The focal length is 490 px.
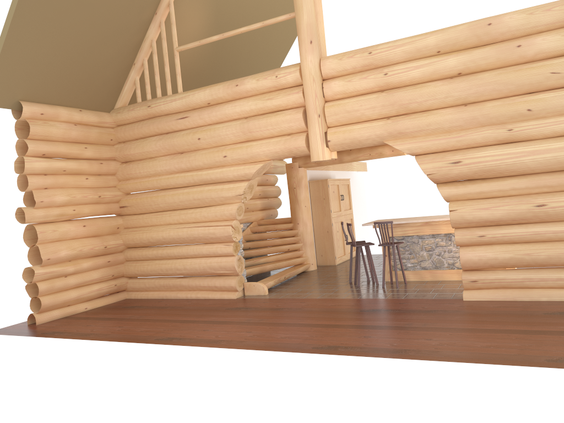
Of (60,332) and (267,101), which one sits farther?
(267,101)

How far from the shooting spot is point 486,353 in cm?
545

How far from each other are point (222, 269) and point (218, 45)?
250 inches

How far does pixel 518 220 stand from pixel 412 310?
2.18m

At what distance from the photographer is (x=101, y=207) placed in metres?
11.1

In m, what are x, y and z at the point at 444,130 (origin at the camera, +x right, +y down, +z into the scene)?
(2.69, -1.35, 8.11)

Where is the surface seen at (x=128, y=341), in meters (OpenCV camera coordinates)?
(-2.38, 2.01, 7.54)

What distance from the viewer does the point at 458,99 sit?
7972 millimetres

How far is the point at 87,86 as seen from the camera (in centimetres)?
1057

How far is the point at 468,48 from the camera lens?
26.2 feet

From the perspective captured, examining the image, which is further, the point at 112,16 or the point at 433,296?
the point at 112,16

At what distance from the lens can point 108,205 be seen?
1132cm

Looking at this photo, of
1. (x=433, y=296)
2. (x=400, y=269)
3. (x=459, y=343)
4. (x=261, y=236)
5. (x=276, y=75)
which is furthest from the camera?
(x=261, y=236)

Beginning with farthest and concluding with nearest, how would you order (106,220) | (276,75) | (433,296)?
(106,220) → (276,75) → (433,296)

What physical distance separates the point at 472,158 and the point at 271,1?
27.6ft

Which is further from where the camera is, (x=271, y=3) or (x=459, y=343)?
(x=271, y=3)

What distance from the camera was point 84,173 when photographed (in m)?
10.7

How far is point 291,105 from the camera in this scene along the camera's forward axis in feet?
31.0

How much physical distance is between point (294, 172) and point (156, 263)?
4.32 m

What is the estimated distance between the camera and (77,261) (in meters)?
10.4

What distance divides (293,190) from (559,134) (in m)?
6.90

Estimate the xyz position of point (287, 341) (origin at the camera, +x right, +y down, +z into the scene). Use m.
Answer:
(0.08, 1.78, 6.67)

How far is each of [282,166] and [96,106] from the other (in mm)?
5800
